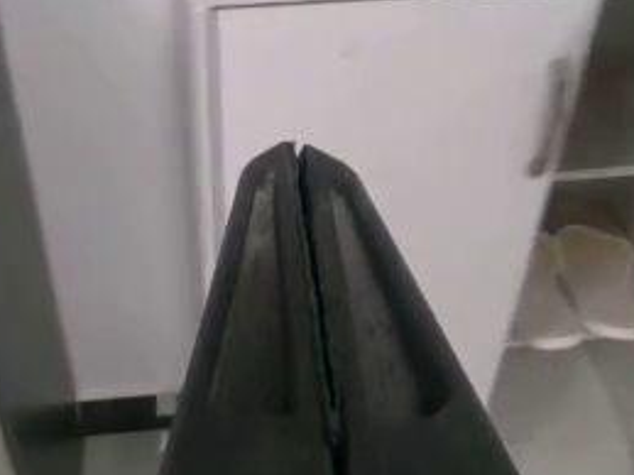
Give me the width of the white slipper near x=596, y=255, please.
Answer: 66 mm
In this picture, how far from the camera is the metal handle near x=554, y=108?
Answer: 468 mm
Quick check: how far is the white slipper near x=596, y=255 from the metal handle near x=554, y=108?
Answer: 337 mm
